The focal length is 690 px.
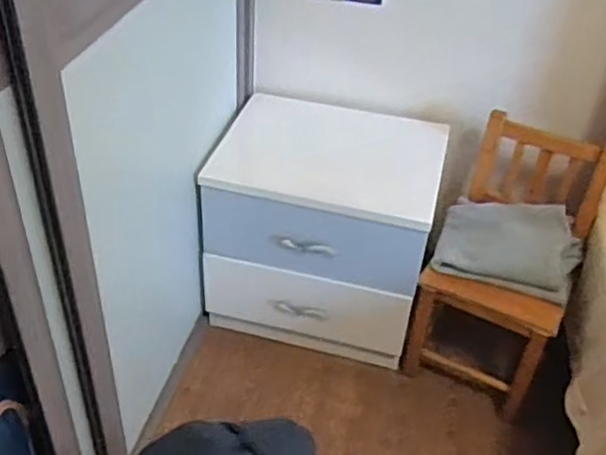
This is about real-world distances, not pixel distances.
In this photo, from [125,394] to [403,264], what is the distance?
69.6 centimetres

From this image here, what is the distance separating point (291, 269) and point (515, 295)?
1.571ft

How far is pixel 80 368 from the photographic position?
112.6 centimetres

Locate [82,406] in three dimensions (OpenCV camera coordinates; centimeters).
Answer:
(-38.0, 30.8, 116.9)

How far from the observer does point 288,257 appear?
1518mm

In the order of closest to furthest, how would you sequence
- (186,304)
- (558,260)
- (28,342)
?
(28,342), (558,260), (186,304)

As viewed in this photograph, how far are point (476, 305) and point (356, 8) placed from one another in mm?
727

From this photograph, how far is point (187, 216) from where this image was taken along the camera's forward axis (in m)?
1.62

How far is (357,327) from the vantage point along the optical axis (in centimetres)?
155.9

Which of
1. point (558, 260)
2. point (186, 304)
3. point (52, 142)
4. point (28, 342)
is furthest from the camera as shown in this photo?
point (186, 304)

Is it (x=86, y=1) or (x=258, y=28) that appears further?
(x=258, y=28)

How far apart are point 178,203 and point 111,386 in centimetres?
52.3

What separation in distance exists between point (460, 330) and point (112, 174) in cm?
94.0

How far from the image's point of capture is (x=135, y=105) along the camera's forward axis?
58.19 inches

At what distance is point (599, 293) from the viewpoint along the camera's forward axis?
1405 mm

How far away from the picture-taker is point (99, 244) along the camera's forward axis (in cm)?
149.9

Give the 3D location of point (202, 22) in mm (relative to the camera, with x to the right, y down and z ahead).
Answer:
(-226, -461, 1539)

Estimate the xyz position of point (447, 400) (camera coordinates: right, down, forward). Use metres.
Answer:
(0.336, 0.404, 1.621)

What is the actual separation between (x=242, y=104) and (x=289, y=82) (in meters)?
0.13

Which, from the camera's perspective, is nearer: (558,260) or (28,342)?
(28,342)

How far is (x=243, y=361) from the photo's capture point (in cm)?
172.2

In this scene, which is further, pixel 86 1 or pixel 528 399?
pixel 528 399

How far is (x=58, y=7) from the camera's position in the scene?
0.83 meters
